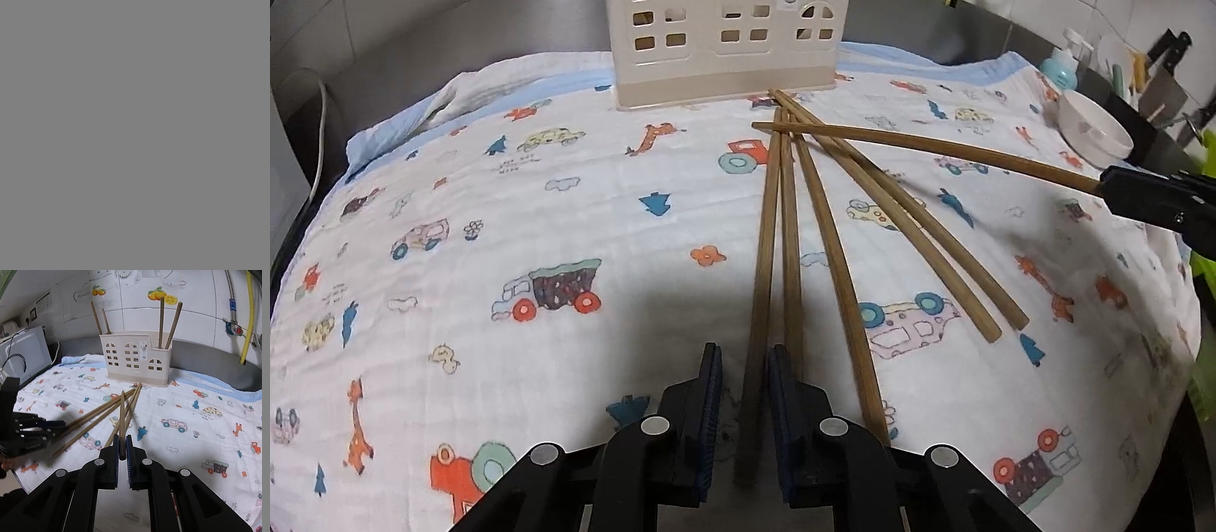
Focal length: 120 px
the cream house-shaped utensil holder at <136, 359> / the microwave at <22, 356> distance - 0.529 m
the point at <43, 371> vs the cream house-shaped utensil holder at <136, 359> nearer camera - the cream house-shaped utensil holder at <136, 359>
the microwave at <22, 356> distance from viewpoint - 0.385 m
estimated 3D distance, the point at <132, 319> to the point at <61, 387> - 0.348 m
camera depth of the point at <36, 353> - 0.464 m
